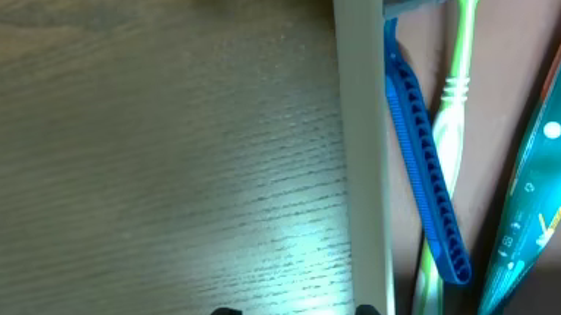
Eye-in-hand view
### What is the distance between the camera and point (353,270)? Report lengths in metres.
Roughly 0.204 metres from the viewpoint.

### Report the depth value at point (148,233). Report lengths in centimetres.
20.4 centimetres.

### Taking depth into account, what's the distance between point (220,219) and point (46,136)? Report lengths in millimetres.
Somewhere around 78 millimetres.

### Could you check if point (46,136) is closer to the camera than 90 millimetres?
no

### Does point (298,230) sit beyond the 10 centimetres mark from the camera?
yes

